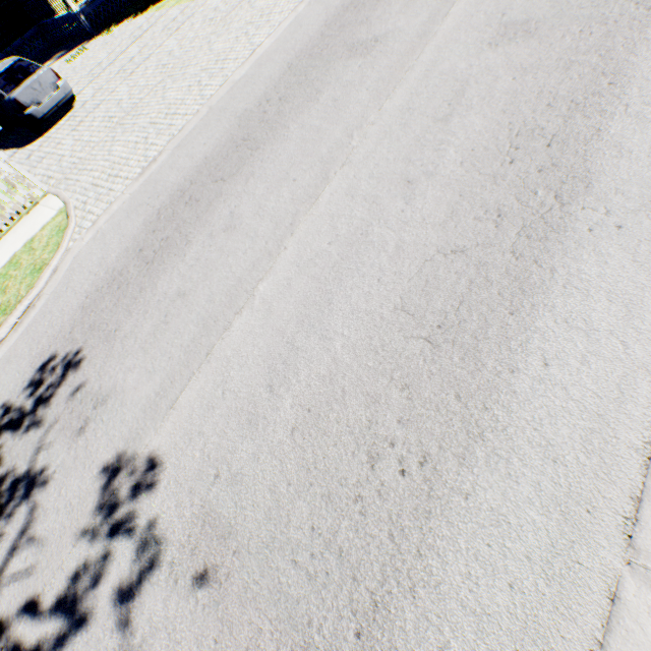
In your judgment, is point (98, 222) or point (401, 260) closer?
point (401, 260)

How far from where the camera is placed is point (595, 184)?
3.38 m

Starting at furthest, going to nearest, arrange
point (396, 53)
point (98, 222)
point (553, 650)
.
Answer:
point (98, 222) > point (396, 53) > point (553, 650)

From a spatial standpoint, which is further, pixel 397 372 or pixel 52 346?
pixel 52 346

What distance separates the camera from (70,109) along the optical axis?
11508mm

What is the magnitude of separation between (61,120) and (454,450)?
612 inches

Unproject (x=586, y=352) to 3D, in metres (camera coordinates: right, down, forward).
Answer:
(2.17, 0.22, 2.70)

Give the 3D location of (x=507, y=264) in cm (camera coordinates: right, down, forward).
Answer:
(183, -61, 329)

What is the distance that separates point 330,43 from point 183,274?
6115 mm

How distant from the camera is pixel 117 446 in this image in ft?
12.6

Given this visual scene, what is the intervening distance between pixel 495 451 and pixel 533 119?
4.07m

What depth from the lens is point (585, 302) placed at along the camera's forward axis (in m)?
2.88

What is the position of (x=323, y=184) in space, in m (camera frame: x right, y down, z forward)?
(-0.02, -2.09, 4.83)

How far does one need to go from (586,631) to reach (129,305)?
5.94 m

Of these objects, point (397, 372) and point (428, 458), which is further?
point (397, 372)

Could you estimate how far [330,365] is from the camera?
11.2 ft

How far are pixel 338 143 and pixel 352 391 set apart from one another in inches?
160

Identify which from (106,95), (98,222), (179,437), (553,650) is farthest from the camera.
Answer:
(106,95)

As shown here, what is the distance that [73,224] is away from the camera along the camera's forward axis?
6.86m

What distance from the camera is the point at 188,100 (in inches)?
316

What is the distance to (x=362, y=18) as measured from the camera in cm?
703

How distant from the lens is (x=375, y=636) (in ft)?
7.57

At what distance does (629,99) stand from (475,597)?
210 inches
